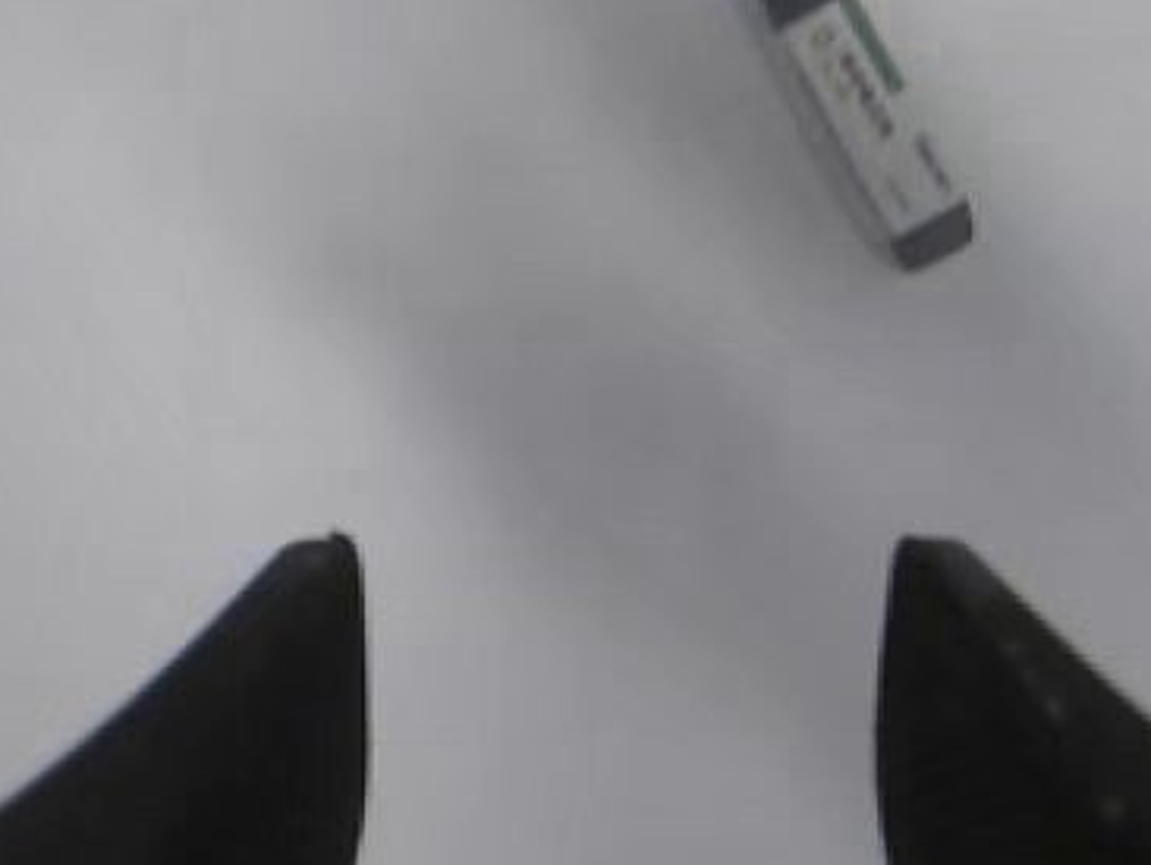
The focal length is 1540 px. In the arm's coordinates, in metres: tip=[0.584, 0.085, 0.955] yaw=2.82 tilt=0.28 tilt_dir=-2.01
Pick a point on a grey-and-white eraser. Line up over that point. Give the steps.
Grey-and-white eraser: pixel (863, 86)
Spot straight below the gripper: (576, 323)
Error right in the image: about 0.052 m
Error up in the image: about 0.046 m
Image right, in the arm's axes = (cos(yaw), sin(yaw)) = (cos(2.82), sin(2.82)) = (-0.949, 0.316)
Image up, in the arm's axes = (-sin(yaw), cos(yaw)) = (-0.316, -0.949)
Move = error right * image right + error up * image up = 0.052 * (-0.949, 0.316) + 0.046 * (-0.316, -0.949) = (-0.064, -0.027) m
Target = tip + move = (0.584, 0.085) + (-0.064, -0.027) = (0.520, 0.058) m
Length of the move = sqrt((-0.064)^2 + (-0.027)^2) = 0.069 m
Lined up already (within 0.02 m)? 0.069 >= 0.02, so no
